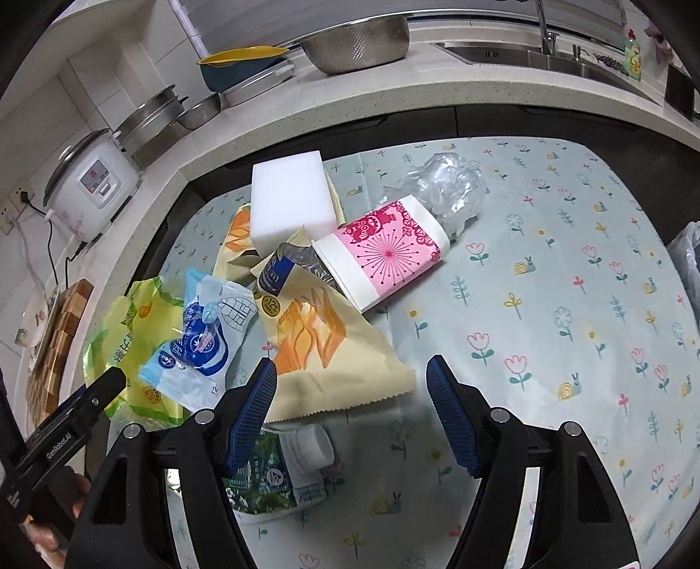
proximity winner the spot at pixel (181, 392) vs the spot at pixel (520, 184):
spot at pixel (181, 392)
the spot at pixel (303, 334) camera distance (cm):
16.1
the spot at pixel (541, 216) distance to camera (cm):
19.4
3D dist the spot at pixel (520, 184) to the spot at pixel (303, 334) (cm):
25.1
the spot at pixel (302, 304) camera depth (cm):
17.1
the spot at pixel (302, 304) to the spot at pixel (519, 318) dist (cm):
14.8
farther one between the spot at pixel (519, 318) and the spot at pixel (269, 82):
spot at pixel (269, 82)
